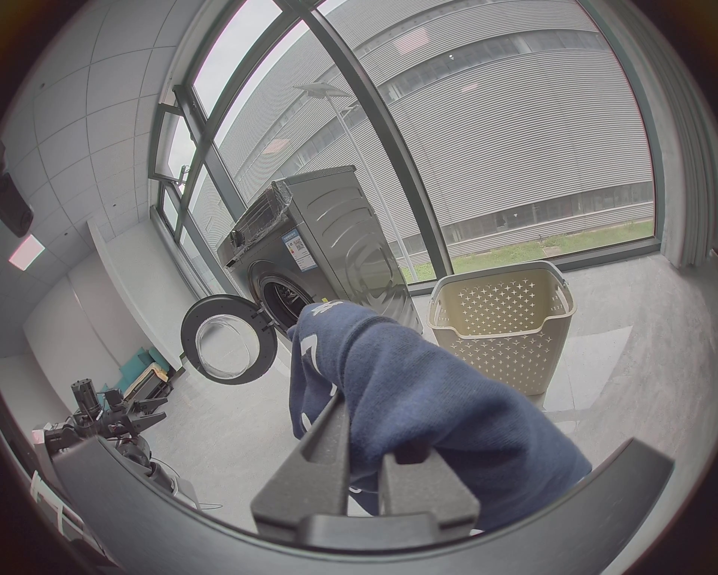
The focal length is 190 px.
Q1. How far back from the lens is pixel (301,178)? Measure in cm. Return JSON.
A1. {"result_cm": 46.4}

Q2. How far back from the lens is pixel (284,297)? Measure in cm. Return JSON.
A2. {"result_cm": 86.5}

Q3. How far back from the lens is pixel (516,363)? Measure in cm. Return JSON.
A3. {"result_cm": 40.1}

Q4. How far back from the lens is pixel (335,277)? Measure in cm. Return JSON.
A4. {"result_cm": 51.3}

